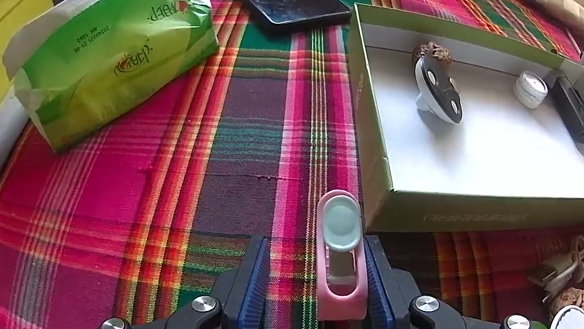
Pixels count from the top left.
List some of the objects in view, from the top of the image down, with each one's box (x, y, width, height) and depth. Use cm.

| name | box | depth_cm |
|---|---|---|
| white round lid | [514, 71, 34, 38] | 19.4 |
| pink plastic stapler | [316, 190, 52, 130] | 10.1 |
| white round lid | [323, 194, 39, 58] | 11.1 |

